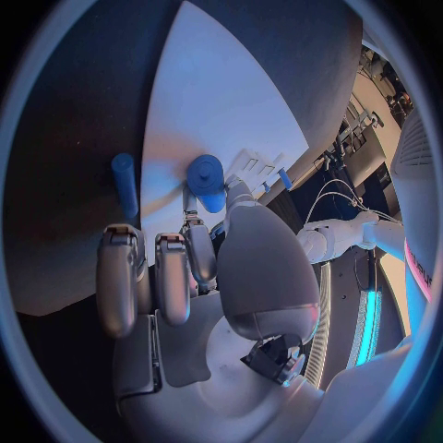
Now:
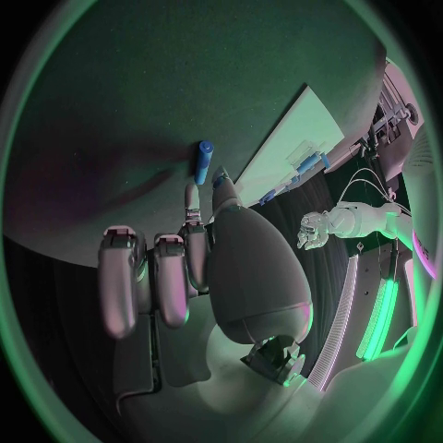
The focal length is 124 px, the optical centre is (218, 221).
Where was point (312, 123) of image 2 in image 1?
[249, 113]
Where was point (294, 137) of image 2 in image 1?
[217, 143]
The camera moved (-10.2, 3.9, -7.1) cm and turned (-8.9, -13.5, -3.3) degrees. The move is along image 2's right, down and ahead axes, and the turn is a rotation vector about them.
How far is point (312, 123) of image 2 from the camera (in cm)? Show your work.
Same point in image 1: (249, 113)
Lens distortion: too large to triangulate
Depth ≈ 14.5 cm
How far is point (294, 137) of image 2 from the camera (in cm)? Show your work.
Same point in image 1: (217, 143)
Lens distortion: too large to triangulate
Depth ≈ 16.8 cm
